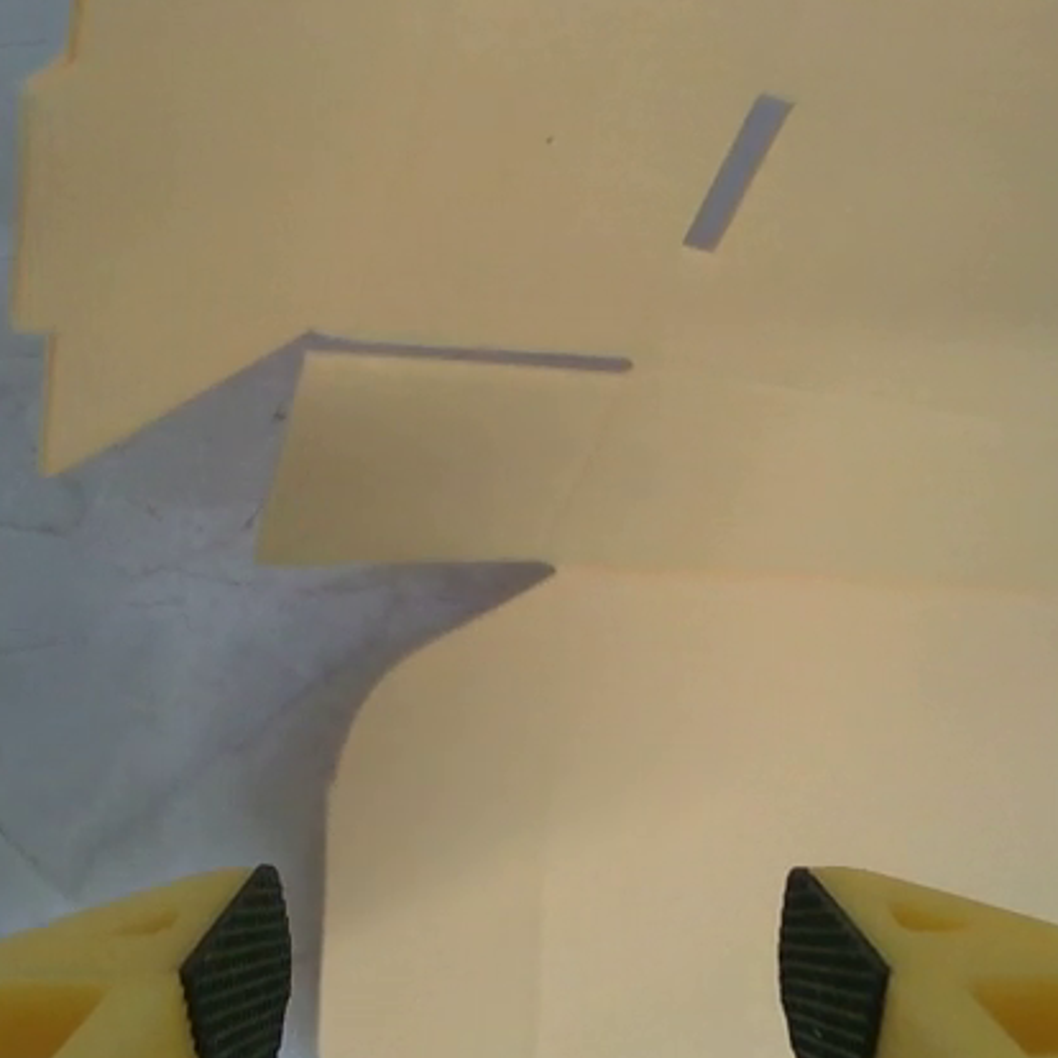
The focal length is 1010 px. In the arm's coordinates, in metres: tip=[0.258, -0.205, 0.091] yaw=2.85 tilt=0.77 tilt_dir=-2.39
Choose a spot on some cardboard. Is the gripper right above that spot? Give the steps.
Cardboard: at (586, 783)
Spot straight below the gripper: (322, 846)
Offset right in the image ~ 0.046 m
Offset up in the image ~ 0.009 m
Image right, in the arm's axes = (cos(yaw), sin(yaw)) = (cos(2.85), sin(2.85)) = (-0.958, 0.287)
Image up, in the arm's axes = (-sin(yaw), cos(yaw)) = (-0.287, -0.958)
Move = offset right * image right + offset up * image up = 0.046 * (-0.958, 0.287) + 0.009 * (-0.287, -0.958) = (-0.047, 0.005) m
Goal = tip + move = (0.258, -0.205) + (-0.047, 0.005) = (0.211, -0.200) m
Distance to move = sqrt((-0.047)**2 + 0.005**2) = 0.047 m
Lined up (within 0.02 m)? 0.047 >= 0.02, so no
